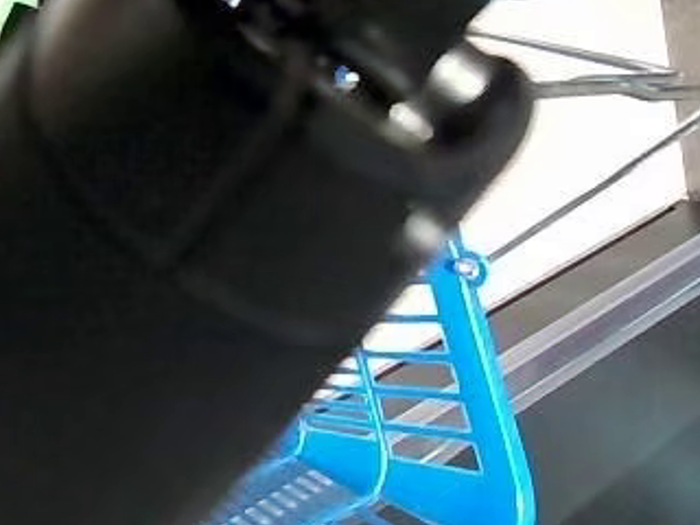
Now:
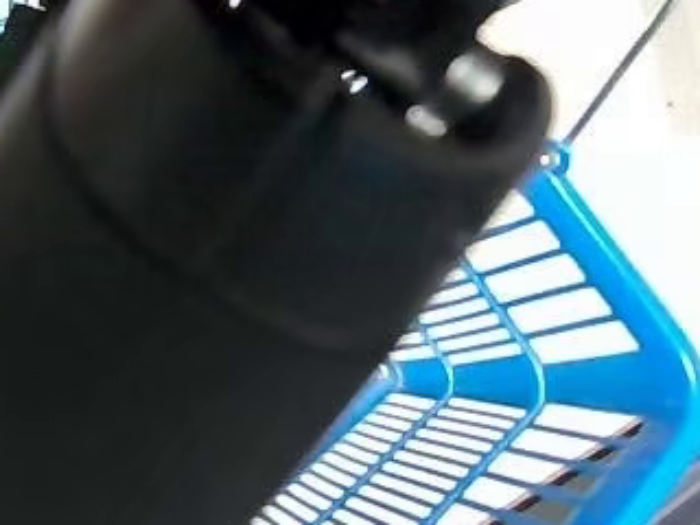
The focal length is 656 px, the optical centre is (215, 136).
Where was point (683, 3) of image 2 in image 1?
out of view
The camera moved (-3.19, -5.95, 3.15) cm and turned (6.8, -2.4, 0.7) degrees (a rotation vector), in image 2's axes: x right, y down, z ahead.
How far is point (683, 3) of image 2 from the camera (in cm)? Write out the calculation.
Same point in image 1: out of view, so can't triangulate
Depth ≈ 74.4 cm
